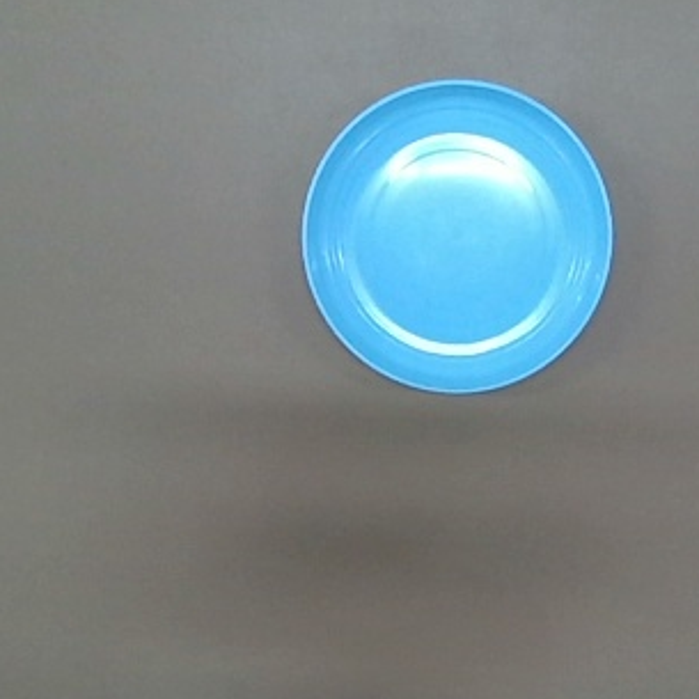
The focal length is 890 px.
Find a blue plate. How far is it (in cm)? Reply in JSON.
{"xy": [459, 228], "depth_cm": 58.1}
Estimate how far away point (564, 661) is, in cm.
65.0
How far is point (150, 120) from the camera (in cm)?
57.1
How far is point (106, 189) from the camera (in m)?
0.58
